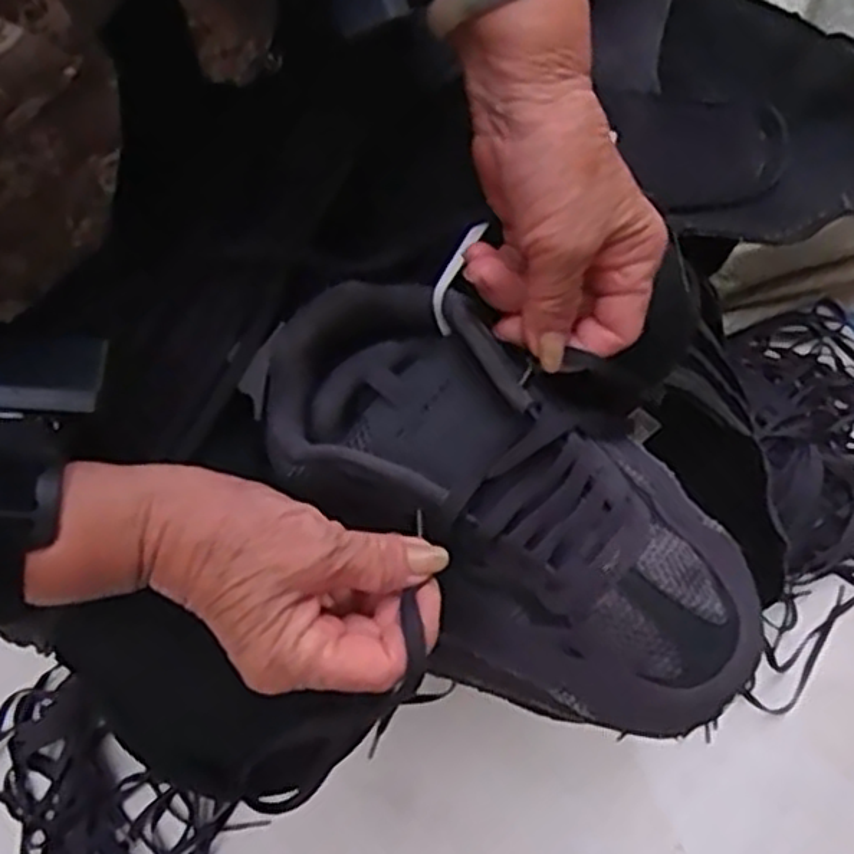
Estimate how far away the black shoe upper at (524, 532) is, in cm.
38.6
